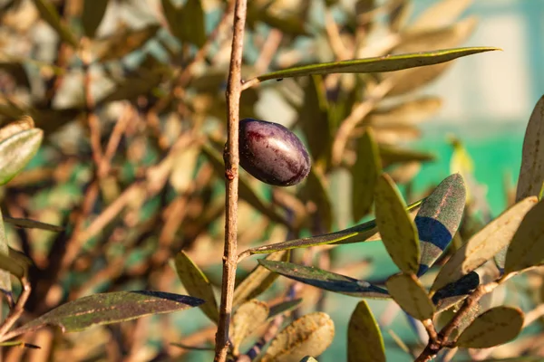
Question: how far is the green leaf located at column 376, row 63 from the dark purple olive located at column 272, row 153 in real life
[m] No need to be exact. Format: JSON
Answer: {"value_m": 0.03}

Question: how far is pixel column 277, row 171 from pixel column 532, row 153 in real life
[m] No need to be exact. Format: JSON
Answer: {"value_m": 0.06}

Question: how far is pixel column 411, row 243 from pixel column 319, row 280 in real life
[m] No need to be exact. Format: JSON
Answer: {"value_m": 0.02}

Question: Tell me if pixel column 411, row 243 is beyond 0.5 m from the camera. Format: JSON
Answer: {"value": false}

Question: Check: the green leaf located at column 376, row 63 nearer than 0.09 m to camera? Format: JSON
Answer: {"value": false}

Question: quick q: pixel column 532, row 153 under 0.1 m from the cam? Format: JSON
Answer: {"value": false}

Question: Check: the dark purple olive located at column 272, row 153 nearer than 0.6 m to camera? Format: JSON
Answer: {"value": true}

